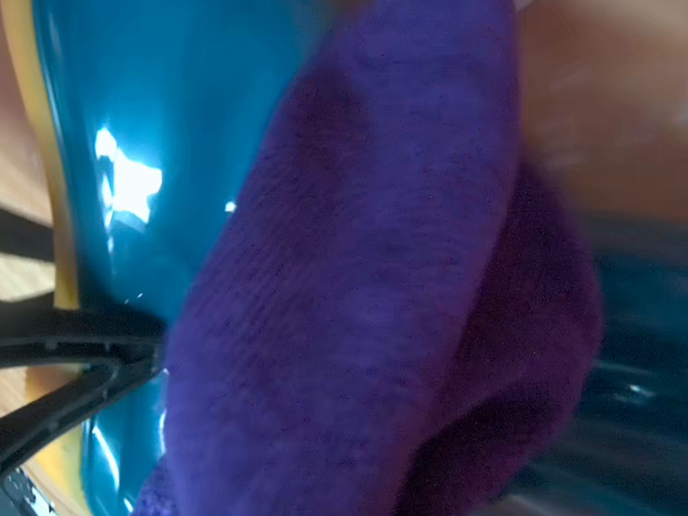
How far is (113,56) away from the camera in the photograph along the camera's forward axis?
0.092m

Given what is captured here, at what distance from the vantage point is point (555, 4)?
134 mm

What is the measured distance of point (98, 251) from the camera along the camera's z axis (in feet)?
0.365

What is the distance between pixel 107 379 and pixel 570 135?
147mm

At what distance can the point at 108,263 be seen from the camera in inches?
4.46

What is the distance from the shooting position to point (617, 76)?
132mm

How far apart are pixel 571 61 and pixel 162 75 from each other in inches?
4.44

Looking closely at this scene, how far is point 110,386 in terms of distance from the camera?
0.127 metres

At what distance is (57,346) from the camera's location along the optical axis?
0.108 metres

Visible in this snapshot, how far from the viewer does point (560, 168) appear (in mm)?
138

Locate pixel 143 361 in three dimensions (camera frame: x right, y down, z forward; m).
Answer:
(-0.060, 0.028, 0.129)

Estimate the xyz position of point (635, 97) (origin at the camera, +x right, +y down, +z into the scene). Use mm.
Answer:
(77, -41, 131)

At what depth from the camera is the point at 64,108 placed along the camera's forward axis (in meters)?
0.096

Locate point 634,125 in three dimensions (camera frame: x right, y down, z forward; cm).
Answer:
(7.7, -3.4, 13.2)
